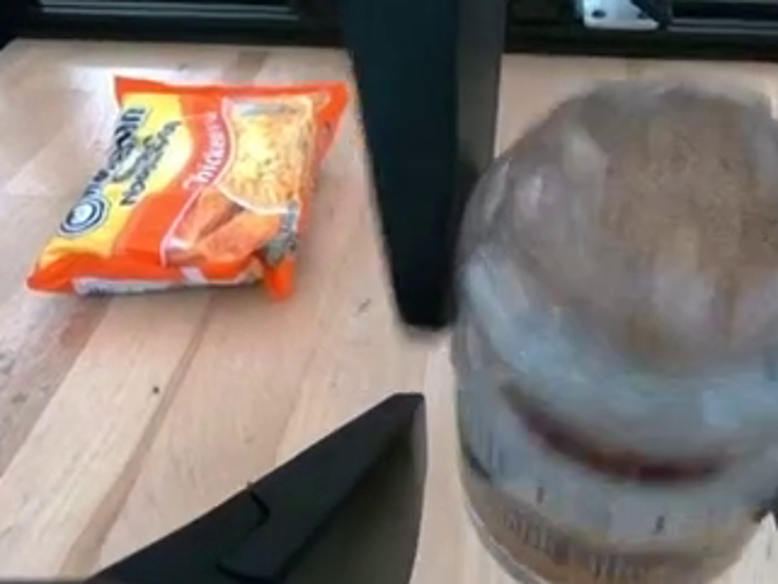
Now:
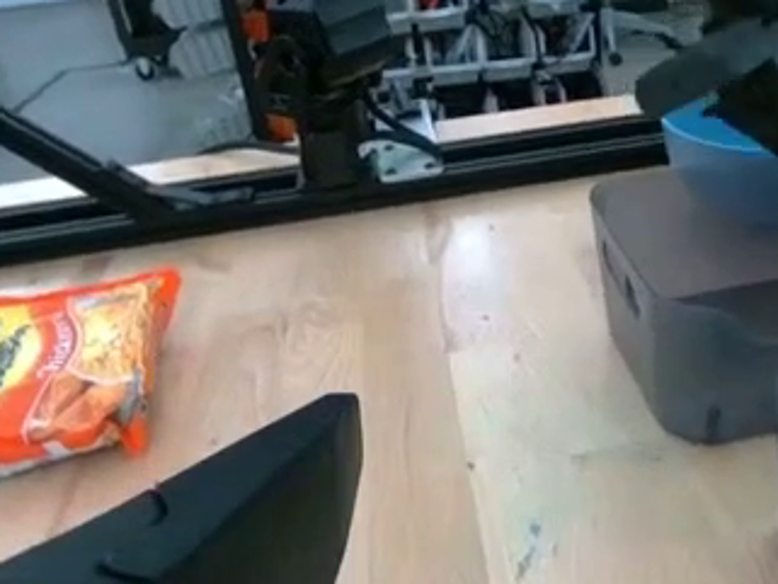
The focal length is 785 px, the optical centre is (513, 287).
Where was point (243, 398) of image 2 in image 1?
hidden
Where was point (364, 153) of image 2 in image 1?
out of view
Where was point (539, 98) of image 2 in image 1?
out of view
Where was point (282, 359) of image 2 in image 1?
hidden
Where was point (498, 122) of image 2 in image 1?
out of view
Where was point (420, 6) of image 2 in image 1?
out of view
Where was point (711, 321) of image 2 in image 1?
out of view
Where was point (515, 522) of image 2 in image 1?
hidden
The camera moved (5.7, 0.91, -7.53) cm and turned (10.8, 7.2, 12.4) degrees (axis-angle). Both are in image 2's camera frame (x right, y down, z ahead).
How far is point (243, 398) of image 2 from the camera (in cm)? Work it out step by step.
Match in image 1: hidden, so can't triangulate
Estimated depth: about 42.3 cm
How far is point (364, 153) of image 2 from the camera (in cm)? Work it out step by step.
Match in image 1: out of view, so can't triangulate
Estimated depth: about 62.5 cm
